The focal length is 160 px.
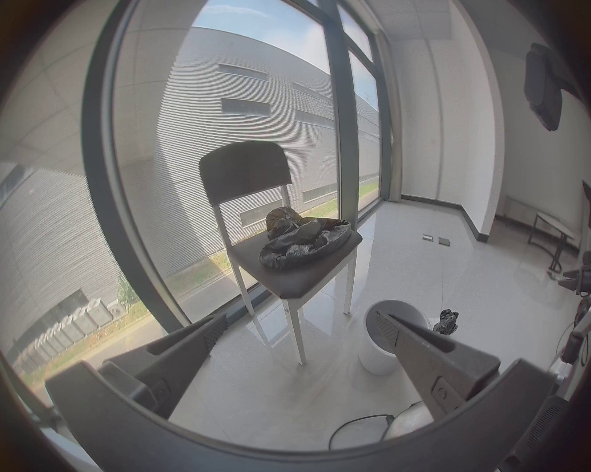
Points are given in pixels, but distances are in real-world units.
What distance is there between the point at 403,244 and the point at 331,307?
3.125 feet

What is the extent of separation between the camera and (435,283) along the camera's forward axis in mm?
789

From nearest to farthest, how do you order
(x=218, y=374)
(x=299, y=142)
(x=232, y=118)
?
(x=218, y=374) → (x=232, y=118) → (x=299, y=142)

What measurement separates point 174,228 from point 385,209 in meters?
2.382

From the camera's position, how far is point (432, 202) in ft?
7.109

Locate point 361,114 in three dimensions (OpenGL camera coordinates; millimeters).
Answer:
(784, 1431, -1499)

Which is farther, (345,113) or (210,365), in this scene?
(345,113)

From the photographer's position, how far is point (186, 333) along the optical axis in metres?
0.062

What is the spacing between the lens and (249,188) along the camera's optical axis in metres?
0.581

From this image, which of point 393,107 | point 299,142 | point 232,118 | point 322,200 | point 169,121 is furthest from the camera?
point 393,107

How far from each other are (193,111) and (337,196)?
4.117ft

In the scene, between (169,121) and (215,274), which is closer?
(169,121)

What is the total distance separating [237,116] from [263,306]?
97.9 centimetres

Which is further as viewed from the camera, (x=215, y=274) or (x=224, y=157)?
(x=215, y=274)

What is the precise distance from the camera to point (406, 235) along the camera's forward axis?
4.506ft

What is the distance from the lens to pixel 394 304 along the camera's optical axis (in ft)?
1.620

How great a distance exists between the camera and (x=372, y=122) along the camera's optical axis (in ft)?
5.913

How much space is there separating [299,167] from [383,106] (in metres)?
2.213

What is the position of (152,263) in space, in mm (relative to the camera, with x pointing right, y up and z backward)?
(-549, -104, -481)

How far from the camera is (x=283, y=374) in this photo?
0.501 meters

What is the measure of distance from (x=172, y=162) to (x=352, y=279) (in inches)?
33.57

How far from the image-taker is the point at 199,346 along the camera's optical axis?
0.062 meters

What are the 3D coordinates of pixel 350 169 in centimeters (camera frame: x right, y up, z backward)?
(47.3, 57.2, -125.0)
